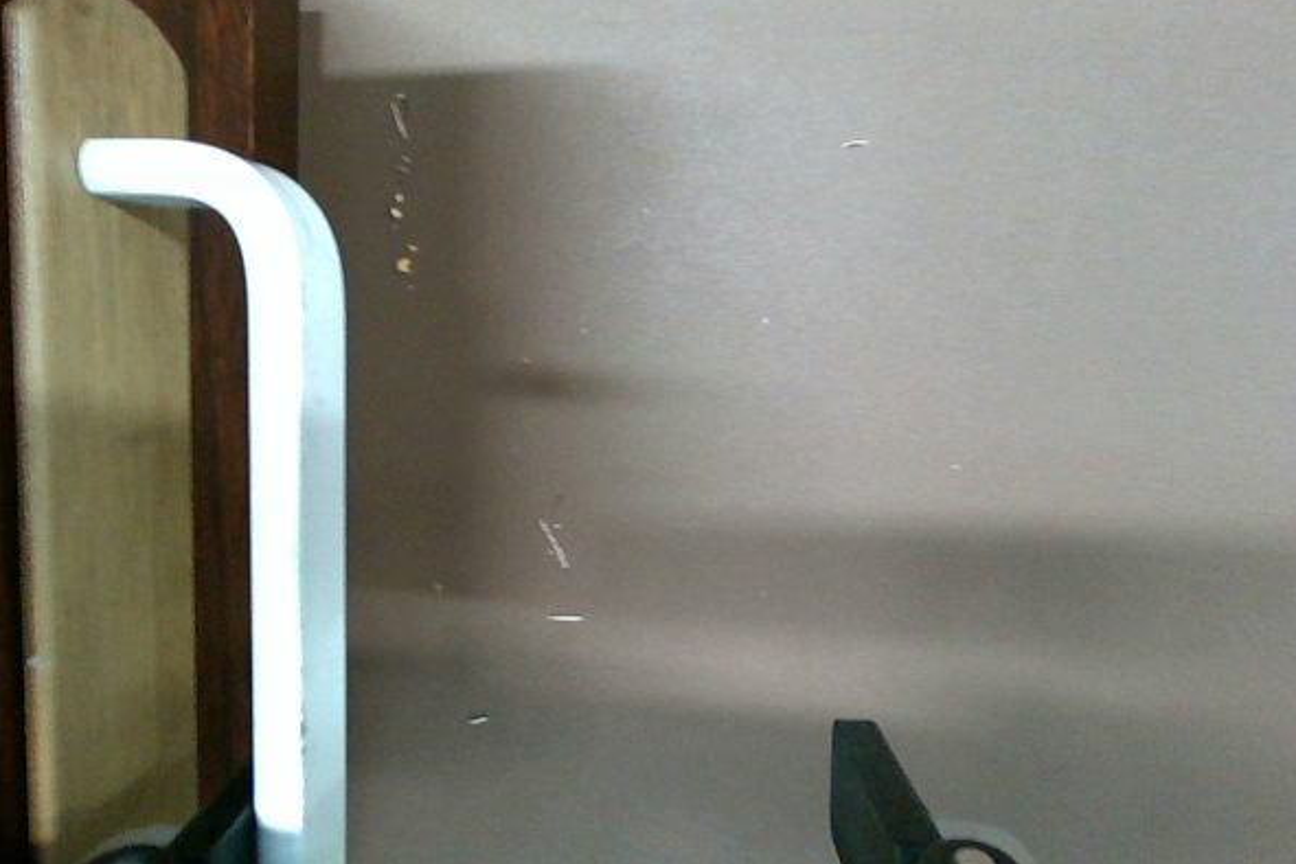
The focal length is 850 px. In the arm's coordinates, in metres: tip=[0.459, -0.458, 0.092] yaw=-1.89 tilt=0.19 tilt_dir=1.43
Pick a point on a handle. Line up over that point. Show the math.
Handle: pixel (299, 542)
Where the gripper would land: (663, 580)
Error right in the image ~ -0.025 m
Error up in the image ~ 0.052 m
Image right, in the arm's axes = (cos(yaw), sin(yaw)) = (cos(-1.89), sin(-1.89)) = (-0.314, -0.949)
Image up, in the arm's axes = (-sin(yaw), cos(yaw)) = (0.949, -0.314)
Move = error right * image right + error up * image up = -0.025 * (-0.314, -0.949) + 0.052 * (0.949, -0.314) = (0.057, 0.007) m
New position = tip + move = (0.459, -0.458) + (0.057, 0.007) = (0.516, -0.451) m
Length of the move = sqrt(0.057**2 + 0.007**2) = 0.057 m
Already lined up (within 0.02 m)? 0.057 >= 0.02, so no
